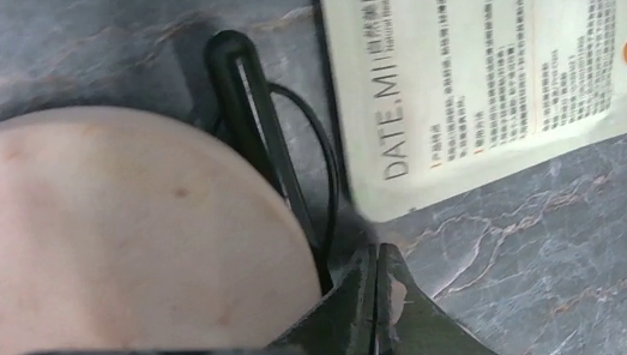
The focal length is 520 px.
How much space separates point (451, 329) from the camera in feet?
0.27

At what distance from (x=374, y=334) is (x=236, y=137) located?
60 mm

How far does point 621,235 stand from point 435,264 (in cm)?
8.9

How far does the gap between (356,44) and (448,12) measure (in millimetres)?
29

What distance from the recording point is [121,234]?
109mm

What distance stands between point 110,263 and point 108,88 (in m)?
0.04

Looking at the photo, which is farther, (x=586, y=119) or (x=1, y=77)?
(x=586, y=119)

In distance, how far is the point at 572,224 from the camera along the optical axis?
17.9cm

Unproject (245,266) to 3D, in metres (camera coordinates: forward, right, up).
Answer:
(0.118, -0.015, -0.020)

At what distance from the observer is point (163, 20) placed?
0.12 metres

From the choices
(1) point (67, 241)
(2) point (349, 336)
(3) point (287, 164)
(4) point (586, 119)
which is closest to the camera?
(2) point (349, 336)

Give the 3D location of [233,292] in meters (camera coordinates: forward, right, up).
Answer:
(0.119, -0.018, -0.026)

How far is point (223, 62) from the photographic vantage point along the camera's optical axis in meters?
0.12

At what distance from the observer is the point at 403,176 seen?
147mm

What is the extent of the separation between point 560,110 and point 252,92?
10.2cm

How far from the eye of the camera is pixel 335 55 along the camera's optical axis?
131 mm

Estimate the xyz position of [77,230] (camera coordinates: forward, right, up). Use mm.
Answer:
(107, -45, -10)

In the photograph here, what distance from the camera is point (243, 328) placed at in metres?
0.12

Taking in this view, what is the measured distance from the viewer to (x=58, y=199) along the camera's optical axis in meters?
0.10

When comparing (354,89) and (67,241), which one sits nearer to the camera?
(67,241)

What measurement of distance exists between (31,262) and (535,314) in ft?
0.53

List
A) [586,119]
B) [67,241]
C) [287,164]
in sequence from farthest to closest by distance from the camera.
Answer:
[586,119] > [287,164] > [67,241]
